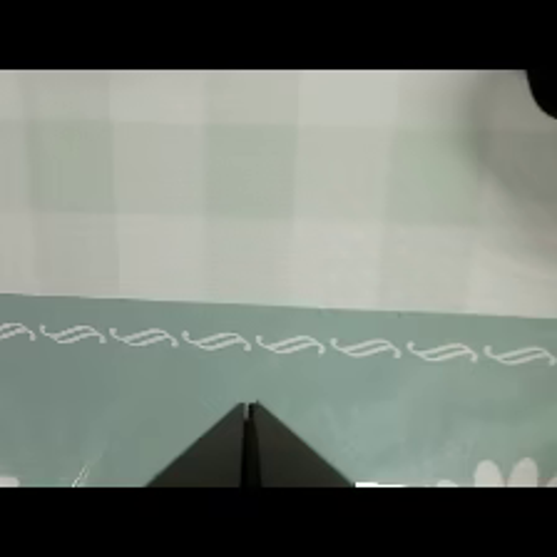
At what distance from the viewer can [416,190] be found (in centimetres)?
26.1

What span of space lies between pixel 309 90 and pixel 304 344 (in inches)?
4.72

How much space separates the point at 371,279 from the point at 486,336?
64 mm

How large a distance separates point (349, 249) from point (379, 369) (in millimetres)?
64

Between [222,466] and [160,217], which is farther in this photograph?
[160,217]

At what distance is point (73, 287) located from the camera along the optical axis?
288mm

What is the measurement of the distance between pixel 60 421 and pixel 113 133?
0.515 ft

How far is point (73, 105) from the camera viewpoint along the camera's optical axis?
0.259 metres

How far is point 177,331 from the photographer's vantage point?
0.291m

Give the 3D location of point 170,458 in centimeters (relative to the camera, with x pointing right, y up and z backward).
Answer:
(-4.0, -8.3, -31.5)

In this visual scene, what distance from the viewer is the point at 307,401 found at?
299 millimetres

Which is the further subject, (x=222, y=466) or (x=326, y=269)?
(x=326, y=269)

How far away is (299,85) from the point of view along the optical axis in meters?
0.250

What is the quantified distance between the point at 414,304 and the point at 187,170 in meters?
0.127

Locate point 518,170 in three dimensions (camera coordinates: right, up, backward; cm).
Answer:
(12.3, 6.2, -25.5)

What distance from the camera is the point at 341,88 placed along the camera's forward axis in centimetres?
24.9

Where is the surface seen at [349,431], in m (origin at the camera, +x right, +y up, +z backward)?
(0.057, -0.065, -0.302)

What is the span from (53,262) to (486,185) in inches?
8.20

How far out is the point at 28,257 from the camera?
284 millimetres

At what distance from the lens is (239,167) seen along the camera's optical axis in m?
0.263
